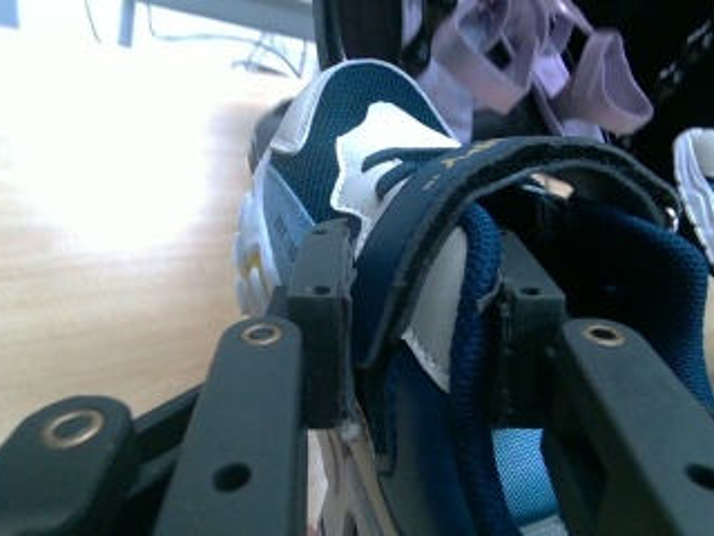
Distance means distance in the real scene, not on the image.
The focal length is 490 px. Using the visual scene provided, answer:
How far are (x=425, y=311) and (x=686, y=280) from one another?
5.3cm

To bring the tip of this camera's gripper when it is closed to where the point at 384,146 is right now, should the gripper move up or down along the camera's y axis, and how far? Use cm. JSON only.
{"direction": "up", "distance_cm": 3.1}

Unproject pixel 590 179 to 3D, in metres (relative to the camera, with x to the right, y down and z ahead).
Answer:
(0.047, -0.018, 0.097)

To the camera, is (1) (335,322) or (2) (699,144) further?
(2) (699,144)

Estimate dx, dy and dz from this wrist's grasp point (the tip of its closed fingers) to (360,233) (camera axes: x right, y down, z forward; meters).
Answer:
(-0.008, -0.003, 0.005)

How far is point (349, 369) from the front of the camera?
0.288ft

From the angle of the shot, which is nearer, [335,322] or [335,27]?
[335,322]

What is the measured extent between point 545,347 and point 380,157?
7.3 cm

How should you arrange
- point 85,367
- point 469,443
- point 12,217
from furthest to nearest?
1. point 12,217
2. point 85,367
3. point 469,443

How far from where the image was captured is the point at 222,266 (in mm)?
294

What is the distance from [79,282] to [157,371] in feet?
0.22

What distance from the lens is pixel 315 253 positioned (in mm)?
94

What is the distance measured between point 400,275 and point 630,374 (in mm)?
36

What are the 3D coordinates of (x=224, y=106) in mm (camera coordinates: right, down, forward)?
(-120, -147, 443)

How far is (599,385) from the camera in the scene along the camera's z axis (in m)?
0.06

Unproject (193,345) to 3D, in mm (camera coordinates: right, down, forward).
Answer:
(-82, 39, 246)

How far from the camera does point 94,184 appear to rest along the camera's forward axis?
306 mm

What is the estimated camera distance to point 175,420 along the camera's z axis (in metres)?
0.07

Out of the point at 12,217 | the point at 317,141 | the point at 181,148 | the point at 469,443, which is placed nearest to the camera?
the point at 469,443

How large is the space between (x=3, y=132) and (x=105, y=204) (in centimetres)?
8.5

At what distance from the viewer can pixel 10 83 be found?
0.35m

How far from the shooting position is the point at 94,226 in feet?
0.92

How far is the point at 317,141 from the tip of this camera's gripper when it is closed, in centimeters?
5.7

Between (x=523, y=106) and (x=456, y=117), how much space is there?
0.10 meters

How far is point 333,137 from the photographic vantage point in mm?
151

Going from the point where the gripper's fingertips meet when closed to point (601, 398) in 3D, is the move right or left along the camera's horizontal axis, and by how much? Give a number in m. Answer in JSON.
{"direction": "right", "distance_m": 0.021}

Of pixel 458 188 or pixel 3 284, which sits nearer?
pixel 458 188
